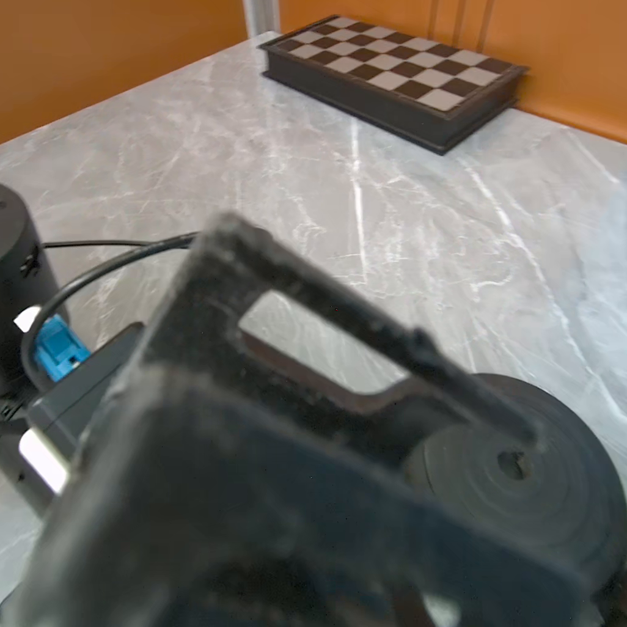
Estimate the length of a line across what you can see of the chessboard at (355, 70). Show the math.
Actual size ≈ 32.0 cm
Endpoints: (267, 43), (496, 114)
Size in pixels = √((496 − 267)² + (114 − 43)²) = 240 px
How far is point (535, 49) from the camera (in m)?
0.47
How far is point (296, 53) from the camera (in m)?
0.55
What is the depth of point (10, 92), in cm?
55.4
